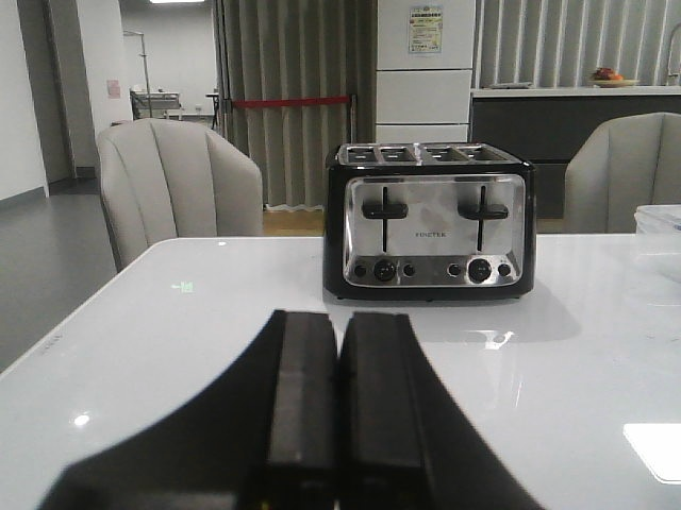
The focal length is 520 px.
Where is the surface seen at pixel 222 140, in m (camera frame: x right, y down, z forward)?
(-0.373, -0.286, 1.645)

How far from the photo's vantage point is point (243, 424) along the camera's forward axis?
7.4cm

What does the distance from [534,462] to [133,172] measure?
1328mm

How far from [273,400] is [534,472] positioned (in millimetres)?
357

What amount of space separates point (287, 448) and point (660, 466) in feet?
1.345

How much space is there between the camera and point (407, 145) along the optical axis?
795 mm

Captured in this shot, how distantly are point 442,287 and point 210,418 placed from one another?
0.580 metres

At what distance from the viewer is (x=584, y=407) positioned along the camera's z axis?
447 millimetres

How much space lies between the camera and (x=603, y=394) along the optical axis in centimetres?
46.4

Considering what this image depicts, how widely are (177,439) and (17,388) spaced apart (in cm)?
51.7

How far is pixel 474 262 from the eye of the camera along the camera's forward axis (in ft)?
2.087

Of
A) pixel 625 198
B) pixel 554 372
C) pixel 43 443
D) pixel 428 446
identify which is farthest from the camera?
pixel 625 198

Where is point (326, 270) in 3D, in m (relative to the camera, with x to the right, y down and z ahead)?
(-0.019, 0.049, 0.659)

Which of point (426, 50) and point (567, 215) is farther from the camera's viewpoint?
point (426, 50)

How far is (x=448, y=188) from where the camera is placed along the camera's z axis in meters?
0.621

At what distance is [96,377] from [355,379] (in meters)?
0.491

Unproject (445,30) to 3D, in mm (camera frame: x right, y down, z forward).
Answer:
(629, -1220, 3177)

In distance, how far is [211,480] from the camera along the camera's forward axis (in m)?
0.060

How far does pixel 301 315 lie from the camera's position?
0.112 meters

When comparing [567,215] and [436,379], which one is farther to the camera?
[567,215]

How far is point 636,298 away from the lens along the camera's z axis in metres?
0.668

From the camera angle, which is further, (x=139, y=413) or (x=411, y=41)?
(x=411, y=41)

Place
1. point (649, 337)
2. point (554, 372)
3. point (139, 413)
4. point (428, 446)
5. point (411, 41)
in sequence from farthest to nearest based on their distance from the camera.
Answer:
point (411, 41), point (649, 337), point (554, 372), point (139, 413), point (428, 446)
